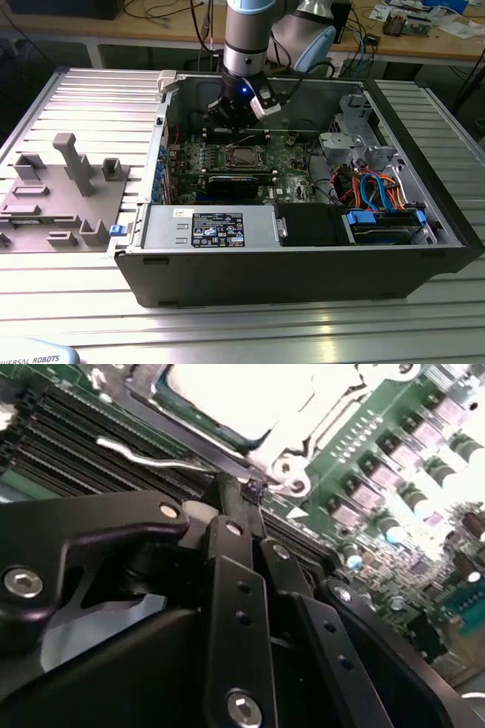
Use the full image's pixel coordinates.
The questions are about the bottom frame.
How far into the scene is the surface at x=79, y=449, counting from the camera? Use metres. The camera is 0.152 metres from the surface at x=79, y=449.
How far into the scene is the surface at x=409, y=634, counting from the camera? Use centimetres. That's 22.9 centimetres.
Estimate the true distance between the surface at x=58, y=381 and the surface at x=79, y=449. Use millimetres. About 25 millimetres apart.
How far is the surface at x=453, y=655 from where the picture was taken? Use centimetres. Looks like 20.6 centimetres.
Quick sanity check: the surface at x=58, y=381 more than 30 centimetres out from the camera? No
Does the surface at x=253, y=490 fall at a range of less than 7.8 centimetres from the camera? No
